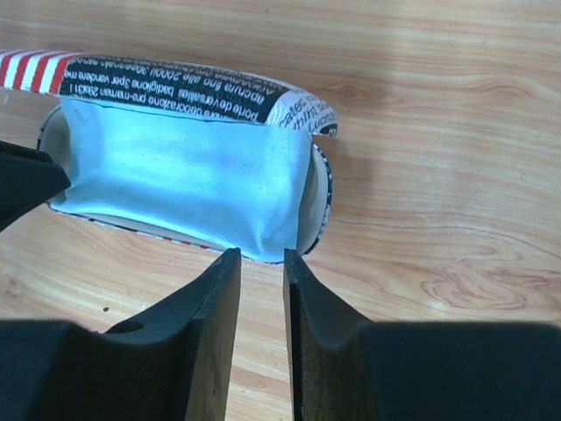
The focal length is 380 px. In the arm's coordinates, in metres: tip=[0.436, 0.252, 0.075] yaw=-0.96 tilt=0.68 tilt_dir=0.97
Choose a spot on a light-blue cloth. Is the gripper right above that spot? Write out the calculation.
Light-blue cloth: pixel (190, 174)
Where the gripper would land: (274, 242)
Error right in the picture ≈ -0.045 m
Error up in the picture ≈ 0.027 m
Picture right, in the arm's axes = (cos(yaw), sin(yaw)) = (cos(-0.96), sin(-0.96)) = (0.574, -0.819)
Picture up, in the arm's axes = (-sin(yaw), cos(yaw)) = (0.819, 0.574)
Move = error right · picture right + error up · picture up = -0.045 · (0.574, -0.819) + 0.027 · (0.819, 0.574) = (-0.004, 0.052) m
Target = tip + move = (0.436, 0.252) + (-0.004, 0.052) = (0.432, 0.304) m
Distance to move = √((-0.004)² + 0.052²) = 0.052 m
Lined up (within 0.02 m)? 0.052 ≥ 0.02, so no
